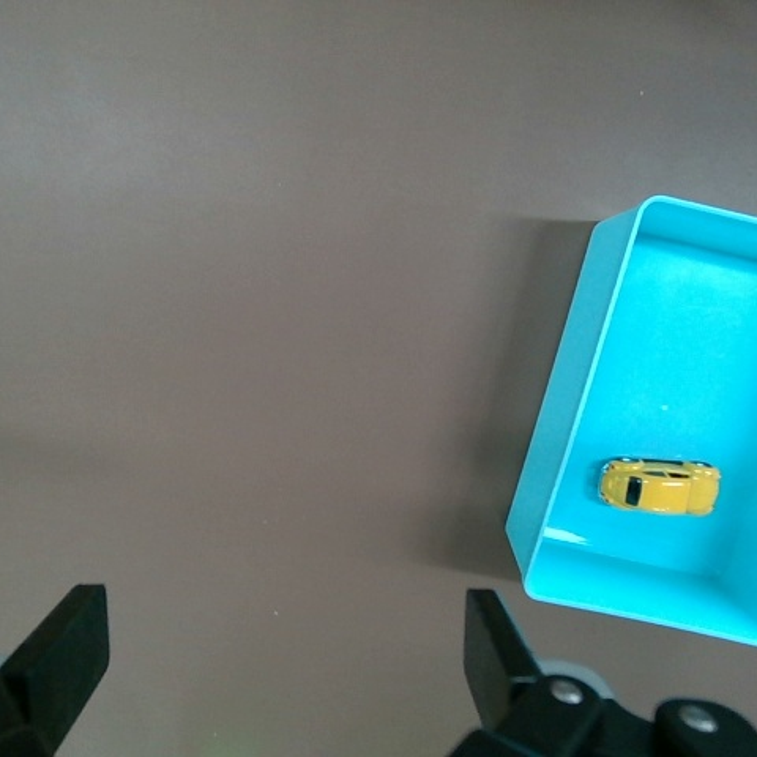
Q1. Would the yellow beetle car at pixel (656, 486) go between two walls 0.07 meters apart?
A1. yep

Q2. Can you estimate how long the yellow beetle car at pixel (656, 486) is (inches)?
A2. 4.0

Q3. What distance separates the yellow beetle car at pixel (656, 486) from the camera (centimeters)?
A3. 53.4

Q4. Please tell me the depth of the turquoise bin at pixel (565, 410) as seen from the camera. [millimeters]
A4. 474

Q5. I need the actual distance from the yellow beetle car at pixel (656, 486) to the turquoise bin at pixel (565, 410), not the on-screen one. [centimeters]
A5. 13.9

